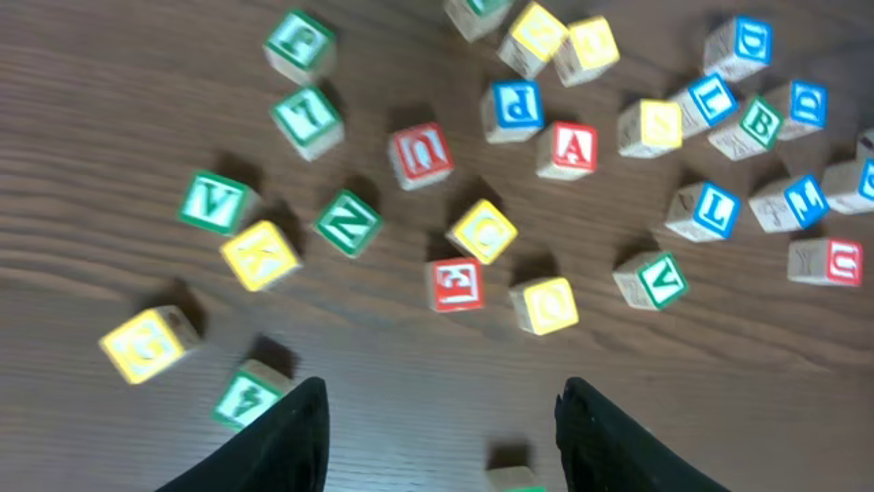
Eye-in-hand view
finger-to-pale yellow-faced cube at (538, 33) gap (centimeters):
26.6
